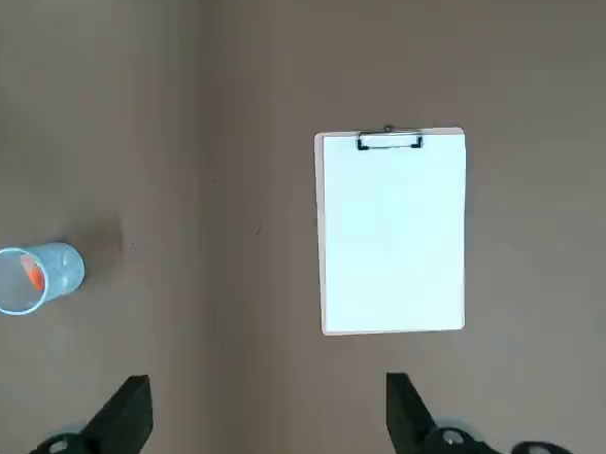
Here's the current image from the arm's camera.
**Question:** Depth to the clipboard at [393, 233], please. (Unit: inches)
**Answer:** ~23.9 in

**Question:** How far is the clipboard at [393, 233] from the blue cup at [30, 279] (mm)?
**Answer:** ~539 mm

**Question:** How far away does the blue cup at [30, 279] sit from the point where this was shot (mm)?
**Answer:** ~566 mm

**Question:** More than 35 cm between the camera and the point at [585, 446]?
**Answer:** yep

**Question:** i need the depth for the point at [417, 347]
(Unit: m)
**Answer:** ~0.622 m

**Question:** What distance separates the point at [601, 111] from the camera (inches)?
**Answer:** ~23.6 in

